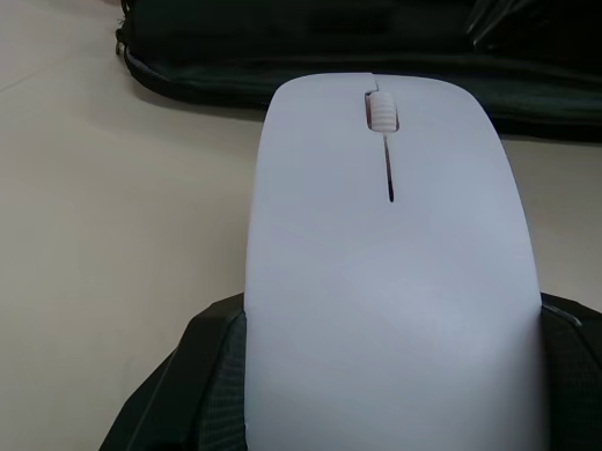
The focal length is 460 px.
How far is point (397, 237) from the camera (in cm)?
8.8
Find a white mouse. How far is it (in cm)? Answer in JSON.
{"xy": [395, 404], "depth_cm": 7.6}
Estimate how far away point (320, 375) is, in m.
0.077
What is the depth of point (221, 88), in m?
0.238
